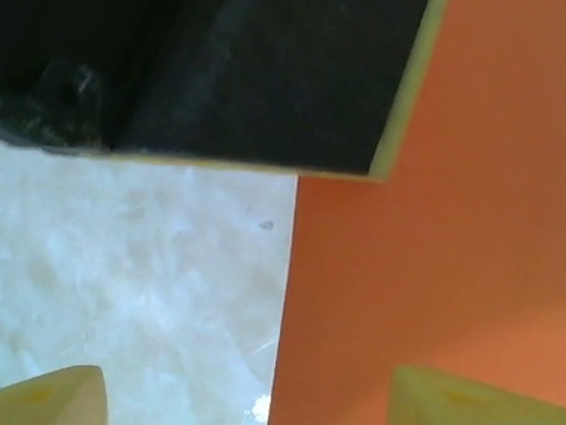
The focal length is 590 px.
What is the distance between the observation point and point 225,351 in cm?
22.8

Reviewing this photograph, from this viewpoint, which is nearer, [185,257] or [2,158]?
[185,257]

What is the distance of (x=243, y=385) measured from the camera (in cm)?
22.3

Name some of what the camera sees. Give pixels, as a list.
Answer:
- sheet [541,181]

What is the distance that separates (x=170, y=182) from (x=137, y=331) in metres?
0.07

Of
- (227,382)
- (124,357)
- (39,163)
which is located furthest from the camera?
(39,163)

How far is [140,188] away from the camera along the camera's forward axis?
256mm

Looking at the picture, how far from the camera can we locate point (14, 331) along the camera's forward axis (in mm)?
289

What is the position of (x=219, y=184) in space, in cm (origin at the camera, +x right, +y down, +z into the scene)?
(-2.6, -1.2, 23.6)

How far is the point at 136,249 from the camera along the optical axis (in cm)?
25.4

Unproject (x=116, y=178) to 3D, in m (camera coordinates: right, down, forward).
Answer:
(-0.076, -0.016, 0.264)

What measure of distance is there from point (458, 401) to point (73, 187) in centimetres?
23.6

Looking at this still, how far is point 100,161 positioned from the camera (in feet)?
0.89

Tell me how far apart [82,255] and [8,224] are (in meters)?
0.06

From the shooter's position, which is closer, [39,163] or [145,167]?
[145,167]

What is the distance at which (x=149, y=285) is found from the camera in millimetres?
249

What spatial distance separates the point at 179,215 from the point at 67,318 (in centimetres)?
8.0

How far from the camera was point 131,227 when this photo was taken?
0.841 feet
